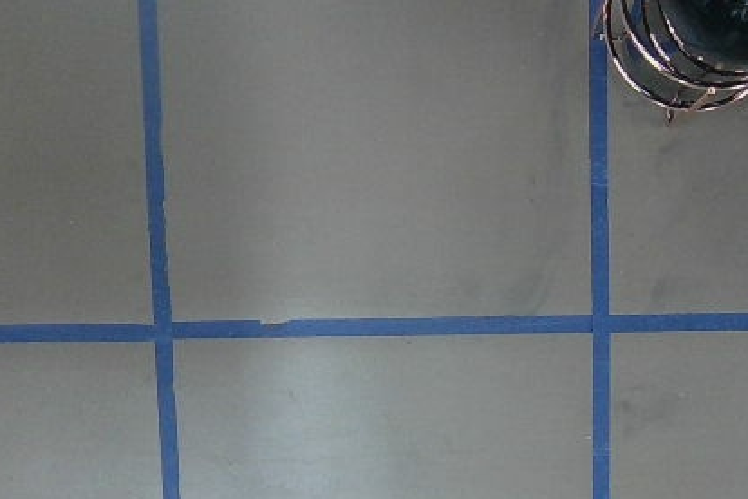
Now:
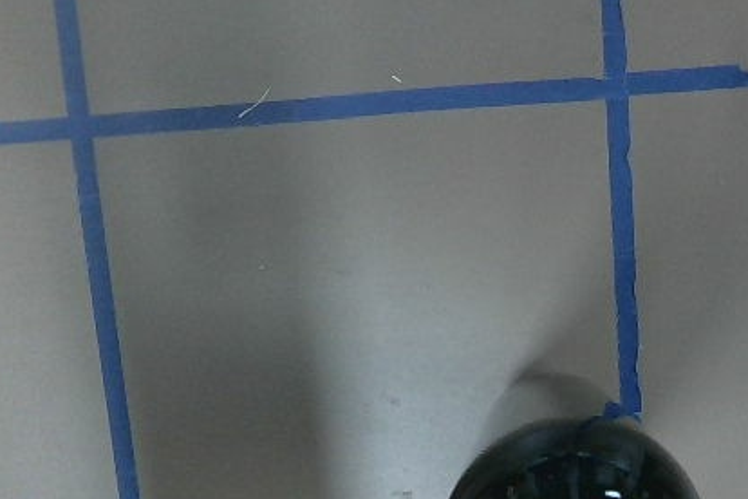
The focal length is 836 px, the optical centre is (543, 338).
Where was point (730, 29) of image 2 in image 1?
[252, 293]
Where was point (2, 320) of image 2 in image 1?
out of view
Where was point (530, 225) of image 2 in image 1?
[95, 434]
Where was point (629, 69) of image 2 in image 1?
[173, 319]
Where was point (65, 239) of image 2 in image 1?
out of view
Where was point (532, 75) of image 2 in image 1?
[96, 319]
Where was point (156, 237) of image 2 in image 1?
out of view
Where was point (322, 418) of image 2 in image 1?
out of view
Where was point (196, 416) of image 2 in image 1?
out of view
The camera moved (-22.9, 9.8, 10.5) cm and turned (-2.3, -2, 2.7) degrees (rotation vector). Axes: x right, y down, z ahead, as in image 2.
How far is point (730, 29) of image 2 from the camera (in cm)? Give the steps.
In image 1: (252, 293)
Lens distortion: small
Corrected for the turn = (252, 293) rotated by (2.3, 2, -2.7) degrees = (281, 273)
Shift in x = 281 - 730 = -449 px
Pixels from centre = 281 - 543 = -262 px
Depth = (focal length * move right - pixels from centre * move ahead) / shift = (836 * (-22.9) - (-262) * 10.5) / (-449) = (-19144.4 - (-2751)) / (-449) = -16393.4 / (-449) = 36.5 cm
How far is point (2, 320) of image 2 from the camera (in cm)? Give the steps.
In image 1: out of view, so can't triangulate
Estimated depth ~ 38.8 cm
